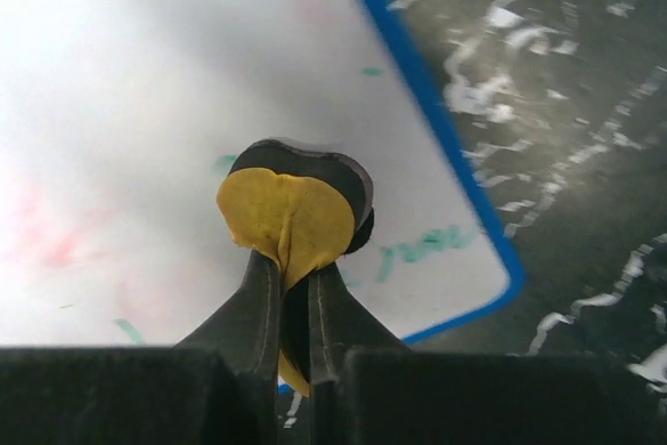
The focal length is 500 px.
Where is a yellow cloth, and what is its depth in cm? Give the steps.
Location: (287, 213)
Opposite edges: (241, 168), (330, 262)
Apparent size = sqrt((330 - 241)**2 + (262 - 168)**2) = 129 px
True size ~ 3.1 cm
Depth = focal length * true size / apparent size = 500 * 3.1 / 129 = 12.0 cm
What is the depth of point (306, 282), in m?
0.116
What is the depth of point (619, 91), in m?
0.173
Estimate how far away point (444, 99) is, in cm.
18.6
